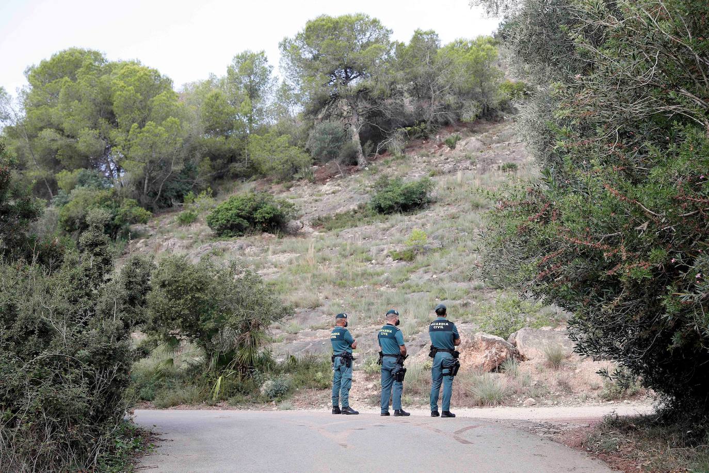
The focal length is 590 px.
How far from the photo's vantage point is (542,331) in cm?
1541

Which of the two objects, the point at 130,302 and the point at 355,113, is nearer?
the point at 130,302

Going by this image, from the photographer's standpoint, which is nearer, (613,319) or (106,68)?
(613,319)

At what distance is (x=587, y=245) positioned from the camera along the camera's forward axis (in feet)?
19.1

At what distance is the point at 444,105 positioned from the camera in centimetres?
4853

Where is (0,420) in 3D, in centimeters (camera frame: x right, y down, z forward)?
(-337, 175, 565)

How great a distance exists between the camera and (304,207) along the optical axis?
39.4m

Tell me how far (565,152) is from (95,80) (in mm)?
42316

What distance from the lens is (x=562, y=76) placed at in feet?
31.3

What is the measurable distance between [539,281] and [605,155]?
163 centimetres

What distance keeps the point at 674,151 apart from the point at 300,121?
4524cm

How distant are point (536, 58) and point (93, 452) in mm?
9041

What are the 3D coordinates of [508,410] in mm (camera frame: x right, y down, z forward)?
(3046, 3456, 11766)

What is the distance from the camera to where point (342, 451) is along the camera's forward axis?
22.9 ft

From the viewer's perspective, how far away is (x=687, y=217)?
17.2 feet

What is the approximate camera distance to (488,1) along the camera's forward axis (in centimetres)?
1225

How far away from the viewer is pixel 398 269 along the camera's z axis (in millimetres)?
26391

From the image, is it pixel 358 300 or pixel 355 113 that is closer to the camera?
pixel 358 300

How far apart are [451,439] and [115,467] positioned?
3.99 metres

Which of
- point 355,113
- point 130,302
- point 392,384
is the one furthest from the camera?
point 355,113

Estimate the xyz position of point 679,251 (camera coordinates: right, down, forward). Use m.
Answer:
(2.95, 0.14, 5.38)

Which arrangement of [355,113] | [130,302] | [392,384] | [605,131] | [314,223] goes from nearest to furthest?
[605,131], [130,302], [392,384], [314,223], [355,113]

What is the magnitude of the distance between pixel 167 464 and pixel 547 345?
1060 cm
